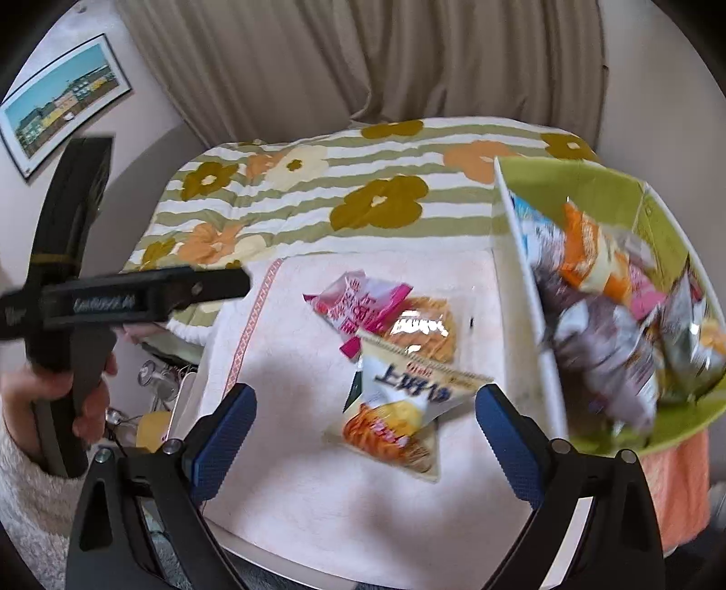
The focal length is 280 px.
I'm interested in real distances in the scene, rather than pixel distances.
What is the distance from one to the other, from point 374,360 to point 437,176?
732 millimetres

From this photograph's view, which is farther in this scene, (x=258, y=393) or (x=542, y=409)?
(x=258, y=393)

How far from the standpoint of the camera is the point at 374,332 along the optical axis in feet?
0.933

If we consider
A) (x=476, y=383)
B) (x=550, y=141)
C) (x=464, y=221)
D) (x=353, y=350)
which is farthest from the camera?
(x=550, y=141)

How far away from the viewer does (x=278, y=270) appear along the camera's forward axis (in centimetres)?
42.2

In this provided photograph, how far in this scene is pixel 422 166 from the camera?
31.62 inches

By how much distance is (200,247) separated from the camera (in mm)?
797

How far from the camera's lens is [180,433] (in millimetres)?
278

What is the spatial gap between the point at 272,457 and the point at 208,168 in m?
1.324

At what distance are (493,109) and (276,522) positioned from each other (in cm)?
156.1

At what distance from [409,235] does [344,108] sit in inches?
38.29

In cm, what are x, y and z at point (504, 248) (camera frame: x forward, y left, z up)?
(24.3, -13.8, 6.0)

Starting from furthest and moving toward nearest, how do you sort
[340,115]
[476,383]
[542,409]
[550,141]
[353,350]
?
[340,115], [550,141], [353,350], [476,383], [542,409]

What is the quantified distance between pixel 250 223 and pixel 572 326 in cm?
94.3

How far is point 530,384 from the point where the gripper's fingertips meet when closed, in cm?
12.1

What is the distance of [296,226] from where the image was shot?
76.7 cm

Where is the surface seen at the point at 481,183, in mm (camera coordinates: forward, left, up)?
(704, -346, 372)

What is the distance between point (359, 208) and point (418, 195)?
0.173m

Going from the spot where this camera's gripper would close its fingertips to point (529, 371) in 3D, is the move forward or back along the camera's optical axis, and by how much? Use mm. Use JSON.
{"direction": "forward", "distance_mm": 39}

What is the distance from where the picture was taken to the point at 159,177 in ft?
3.203

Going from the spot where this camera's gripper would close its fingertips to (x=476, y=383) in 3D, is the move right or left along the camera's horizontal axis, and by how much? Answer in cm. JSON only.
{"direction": "right", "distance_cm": 8.9}

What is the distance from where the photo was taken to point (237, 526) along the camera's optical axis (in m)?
0.221

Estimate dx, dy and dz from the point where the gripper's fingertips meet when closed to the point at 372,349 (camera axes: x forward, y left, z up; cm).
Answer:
(9.6, -0.6, 0.4)

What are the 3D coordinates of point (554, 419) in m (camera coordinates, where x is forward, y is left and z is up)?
(0.118, -0.105, -0.061)

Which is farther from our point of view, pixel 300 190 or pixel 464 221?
pixel 300 190

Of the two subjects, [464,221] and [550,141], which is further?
[550,141]

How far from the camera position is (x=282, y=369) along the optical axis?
323 mm
